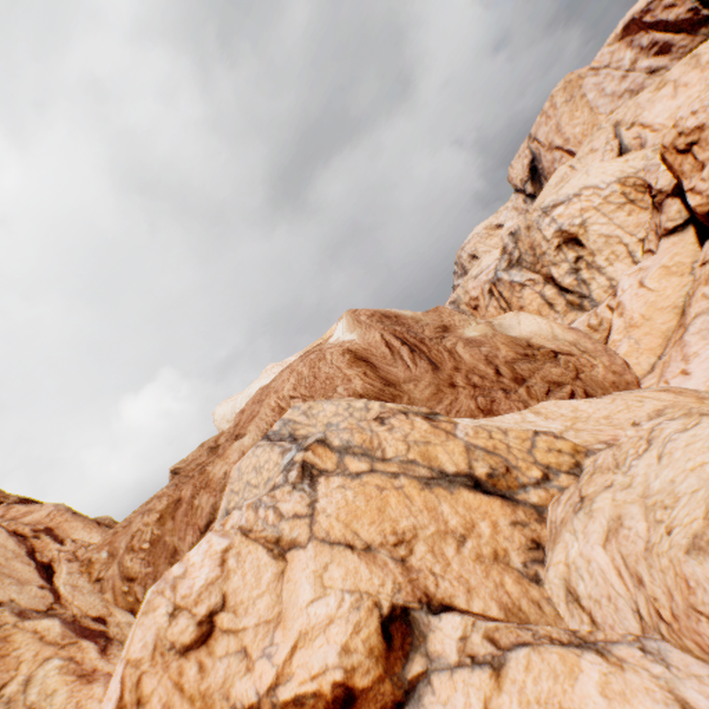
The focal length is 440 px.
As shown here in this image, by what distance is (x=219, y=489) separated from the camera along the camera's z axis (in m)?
14.6

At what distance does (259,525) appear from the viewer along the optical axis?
852 centimetres

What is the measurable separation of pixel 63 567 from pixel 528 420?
1680 cm

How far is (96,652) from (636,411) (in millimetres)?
16936

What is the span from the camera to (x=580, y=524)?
7.40 metres

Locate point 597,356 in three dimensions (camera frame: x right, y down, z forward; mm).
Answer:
(11364, 95, 21013)

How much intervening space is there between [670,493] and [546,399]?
37.1 feet

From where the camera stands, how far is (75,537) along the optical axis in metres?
18.6

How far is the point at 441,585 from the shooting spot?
7.33m

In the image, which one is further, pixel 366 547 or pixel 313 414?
pixel 313 414

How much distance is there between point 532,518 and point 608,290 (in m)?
32.7

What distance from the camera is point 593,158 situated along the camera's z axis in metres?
51.5

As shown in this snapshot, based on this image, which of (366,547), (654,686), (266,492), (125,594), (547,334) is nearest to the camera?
(654,686)

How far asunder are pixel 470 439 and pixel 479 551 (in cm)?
301

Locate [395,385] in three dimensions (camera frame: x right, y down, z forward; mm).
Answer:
(1436, 1103, 15743)

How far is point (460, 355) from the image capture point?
17427 mm

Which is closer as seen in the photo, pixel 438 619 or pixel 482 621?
pixel 482 621

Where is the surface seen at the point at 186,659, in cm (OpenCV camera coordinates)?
(-256, 464, 673)

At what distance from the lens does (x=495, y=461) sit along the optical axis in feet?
33.2

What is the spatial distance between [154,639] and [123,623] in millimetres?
8210

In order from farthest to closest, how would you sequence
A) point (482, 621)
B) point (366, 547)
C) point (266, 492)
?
1. point (266, 492)
2. point (366, 547)
3. point (482, 621)

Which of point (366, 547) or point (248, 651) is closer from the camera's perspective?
point (248, 651)

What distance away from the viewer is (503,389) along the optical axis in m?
16.7
